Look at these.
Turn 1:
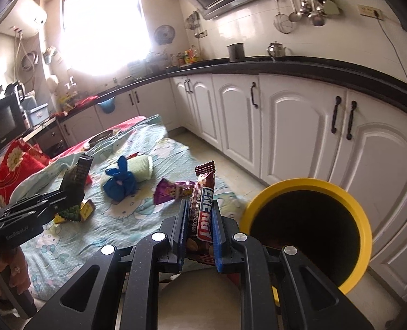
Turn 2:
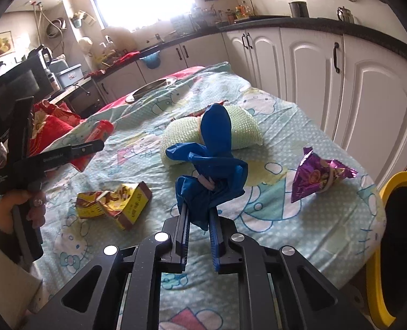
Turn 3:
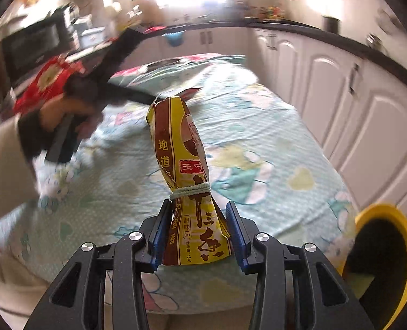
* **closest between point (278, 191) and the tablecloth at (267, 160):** Point (278, 191)
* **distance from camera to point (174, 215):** 10.5 cm
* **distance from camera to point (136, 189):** 16.8 cm
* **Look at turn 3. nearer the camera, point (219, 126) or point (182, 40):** Point (219, 126)
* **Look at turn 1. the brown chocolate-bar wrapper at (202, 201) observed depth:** 10.7 cm
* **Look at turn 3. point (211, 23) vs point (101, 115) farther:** Point (211, 23)
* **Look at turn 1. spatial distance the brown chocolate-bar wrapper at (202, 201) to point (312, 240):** 42.1 cm
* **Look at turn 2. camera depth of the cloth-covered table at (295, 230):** 11.7 cm
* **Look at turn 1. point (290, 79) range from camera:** 49.0 cm
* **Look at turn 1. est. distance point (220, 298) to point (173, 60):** 237.9 cm
